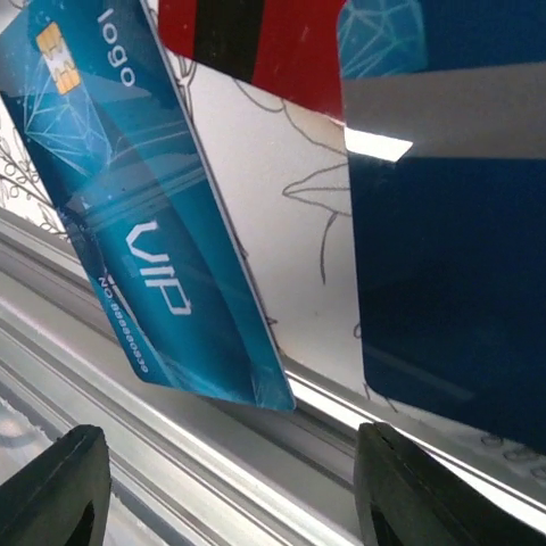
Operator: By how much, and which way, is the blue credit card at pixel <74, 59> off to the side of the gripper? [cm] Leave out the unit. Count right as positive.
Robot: -3.0
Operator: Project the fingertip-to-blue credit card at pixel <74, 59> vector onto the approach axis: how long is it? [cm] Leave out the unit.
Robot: 2.2
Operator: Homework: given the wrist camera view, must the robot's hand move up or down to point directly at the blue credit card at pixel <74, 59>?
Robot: up
